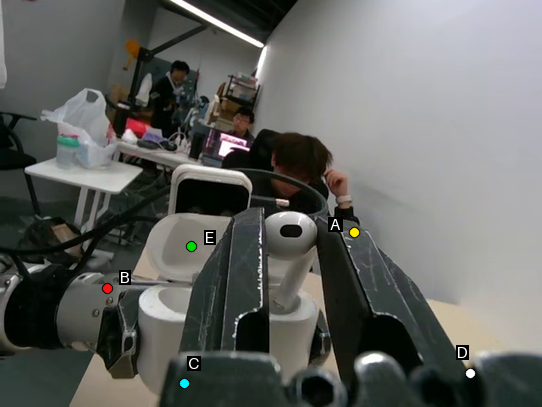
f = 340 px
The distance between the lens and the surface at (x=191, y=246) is 17.2 cm.
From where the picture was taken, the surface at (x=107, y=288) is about 24.5 cm away.
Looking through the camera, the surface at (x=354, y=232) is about 7.8 cm away.
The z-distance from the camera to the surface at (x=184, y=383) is 4.4 cm.
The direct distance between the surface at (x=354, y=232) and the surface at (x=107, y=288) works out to 22.3 cm.
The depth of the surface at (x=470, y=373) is 4.8 cm.
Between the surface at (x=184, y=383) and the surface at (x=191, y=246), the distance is 13.1 cm.
